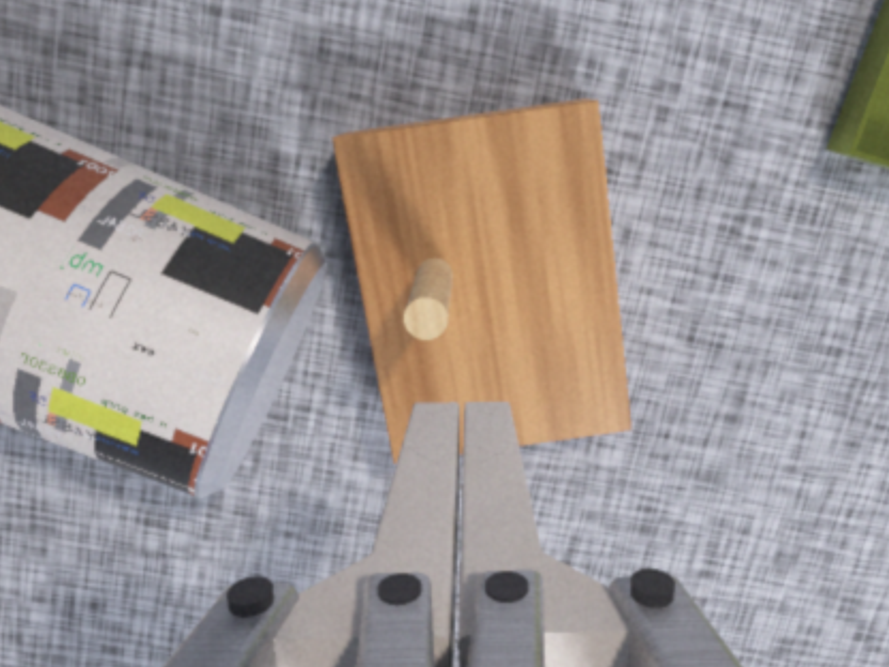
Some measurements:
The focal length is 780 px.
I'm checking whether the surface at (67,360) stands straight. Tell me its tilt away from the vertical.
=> 89 deg
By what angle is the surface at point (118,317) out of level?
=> 22 deg
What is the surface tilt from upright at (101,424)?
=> 70 deg
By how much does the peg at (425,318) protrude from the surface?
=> 4.3 cm
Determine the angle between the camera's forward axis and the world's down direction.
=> 18 deg
